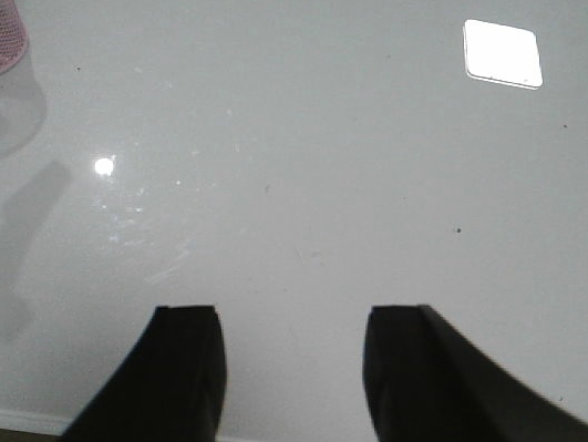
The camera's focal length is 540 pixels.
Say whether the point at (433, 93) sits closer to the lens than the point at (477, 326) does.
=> No
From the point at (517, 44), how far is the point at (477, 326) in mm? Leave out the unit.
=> 297
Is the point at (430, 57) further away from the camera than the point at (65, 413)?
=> Yes
